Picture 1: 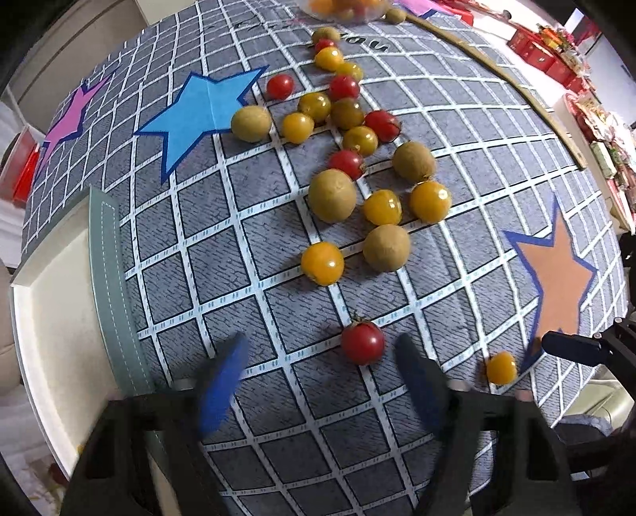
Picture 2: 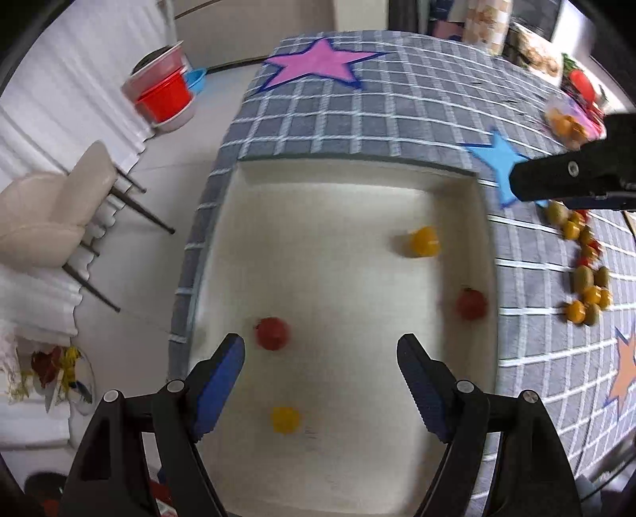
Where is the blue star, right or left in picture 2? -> Right
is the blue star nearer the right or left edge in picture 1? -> Left
